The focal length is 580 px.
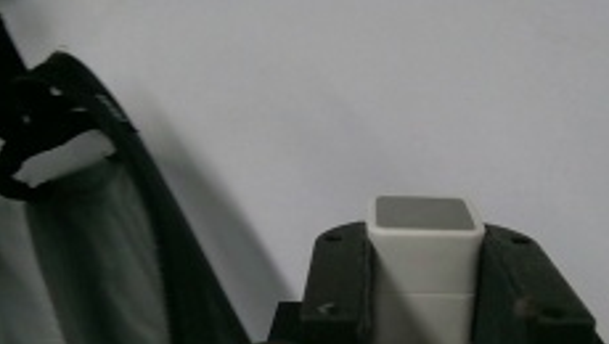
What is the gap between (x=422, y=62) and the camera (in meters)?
0.287

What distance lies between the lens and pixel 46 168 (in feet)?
0.944

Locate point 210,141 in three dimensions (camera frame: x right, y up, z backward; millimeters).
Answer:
(-44, 14, -281)

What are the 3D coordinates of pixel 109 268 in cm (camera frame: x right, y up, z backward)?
(-8.2, -4.1, -25.0)

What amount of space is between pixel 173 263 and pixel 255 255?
7.8 centimetres

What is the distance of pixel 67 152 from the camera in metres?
0.291

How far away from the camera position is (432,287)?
94mm

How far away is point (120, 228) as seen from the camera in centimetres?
26.1

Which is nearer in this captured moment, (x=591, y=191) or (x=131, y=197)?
(x=591, y=191)

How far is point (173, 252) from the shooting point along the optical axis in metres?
0.167

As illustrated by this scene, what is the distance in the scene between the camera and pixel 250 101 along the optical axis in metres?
0.291

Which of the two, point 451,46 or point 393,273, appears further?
point 451,46

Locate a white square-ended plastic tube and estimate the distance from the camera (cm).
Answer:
(419,295), 9.5 cm

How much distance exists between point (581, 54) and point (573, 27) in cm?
1.8

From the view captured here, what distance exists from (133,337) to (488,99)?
0.612ft

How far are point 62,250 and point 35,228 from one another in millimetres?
19

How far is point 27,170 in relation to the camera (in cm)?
28.9
